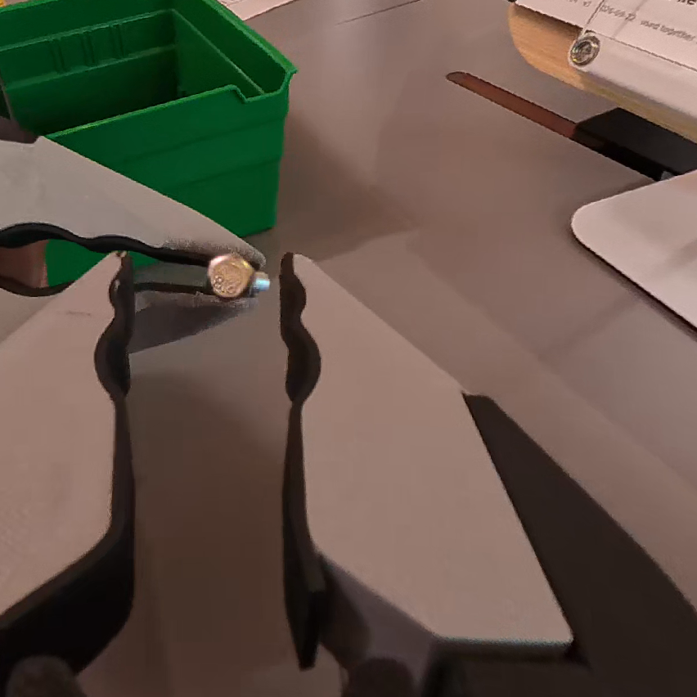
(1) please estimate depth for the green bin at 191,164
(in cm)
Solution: The camera is 33.9 cm from the green bin at 191,164.
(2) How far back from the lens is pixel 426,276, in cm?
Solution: Close to 38.3 cm.
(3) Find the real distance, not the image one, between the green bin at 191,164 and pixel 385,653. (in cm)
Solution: Approximately 31.2 cm.
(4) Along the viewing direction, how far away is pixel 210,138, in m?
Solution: Close to 0.333 m.
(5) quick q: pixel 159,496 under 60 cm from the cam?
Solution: yes
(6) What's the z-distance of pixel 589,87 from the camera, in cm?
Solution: 31.8 cm.
